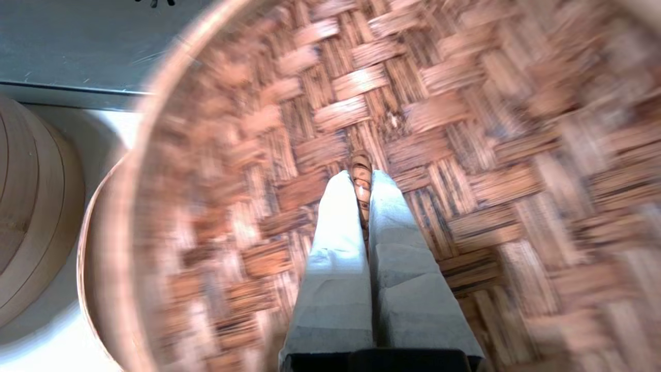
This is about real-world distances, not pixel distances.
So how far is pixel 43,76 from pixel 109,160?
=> ~0.176 m.
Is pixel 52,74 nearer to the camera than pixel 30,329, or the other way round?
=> Pixel 30,329.
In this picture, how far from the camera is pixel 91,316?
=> ~0.277 m.
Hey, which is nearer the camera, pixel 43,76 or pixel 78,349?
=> Pixel 78,349.
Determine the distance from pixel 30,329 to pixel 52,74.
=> ~0.314 m.
